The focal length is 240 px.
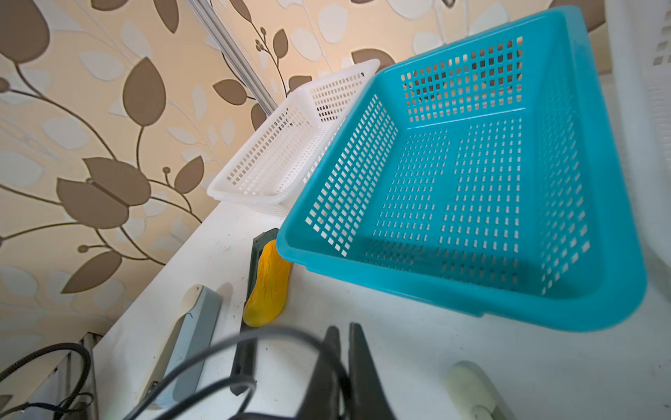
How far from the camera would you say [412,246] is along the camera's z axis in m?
0.289

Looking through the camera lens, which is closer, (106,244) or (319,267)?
(319,267)

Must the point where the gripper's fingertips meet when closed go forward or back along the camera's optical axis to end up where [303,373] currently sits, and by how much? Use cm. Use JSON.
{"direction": "back", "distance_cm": 2.6}

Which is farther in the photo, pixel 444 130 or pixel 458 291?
pixel 444 130

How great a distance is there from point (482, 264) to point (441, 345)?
85 millimetres

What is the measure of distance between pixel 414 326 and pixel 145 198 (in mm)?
693

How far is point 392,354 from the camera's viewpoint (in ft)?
0.756

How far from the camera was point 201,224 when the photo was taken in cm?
63.2

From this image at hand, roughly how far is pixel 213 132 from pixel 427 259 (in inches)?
27.40

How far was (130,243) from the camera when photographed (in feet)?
1.917

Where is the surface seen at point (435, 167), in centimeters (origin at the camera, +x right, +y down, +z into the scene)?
(13.6, -5.0, 35.0)

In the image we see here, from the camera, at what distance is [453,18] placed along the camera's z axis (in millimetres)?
386

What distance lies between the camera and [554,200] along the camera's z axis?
202 millimetres

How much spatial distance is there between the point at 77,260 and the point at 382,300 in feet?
2.247

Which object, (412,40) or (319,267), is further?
(412,40)

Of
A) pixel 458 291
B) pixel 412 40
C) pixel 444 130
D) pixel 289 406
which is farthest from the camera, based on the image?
pixel 412 40

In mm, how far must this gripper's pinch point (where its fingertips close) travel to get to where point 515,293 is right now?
97

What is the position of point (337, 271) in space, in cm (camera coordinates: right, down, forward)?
(-0.6, 5.1, 18.9)

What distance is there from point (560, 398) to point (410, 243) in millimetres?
167

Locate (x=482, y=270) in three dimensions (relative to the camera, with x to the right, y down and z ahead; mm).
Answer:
(139, 63, 237)

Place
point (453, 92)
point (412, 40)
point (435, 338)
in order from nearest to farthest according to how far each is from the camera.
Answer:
point (435, 338), point (453, 92), point (412, 40)

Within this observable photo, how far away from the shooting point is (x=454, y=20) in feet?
1.269

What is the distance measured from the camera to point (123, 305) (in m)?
0.587

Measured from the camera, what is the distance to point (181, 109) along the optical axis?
2.078 feet

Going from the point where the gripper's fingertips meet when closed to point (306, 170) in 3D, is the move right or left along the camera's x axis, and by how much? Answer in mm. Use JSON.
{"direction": "left", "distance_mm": 49}

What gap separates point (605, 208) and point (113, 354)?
0.729 metres

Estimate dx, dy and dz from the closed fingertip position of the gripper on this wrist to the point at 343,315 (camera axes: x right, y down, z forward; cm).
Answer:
(0.0, 7.4, 18.5)
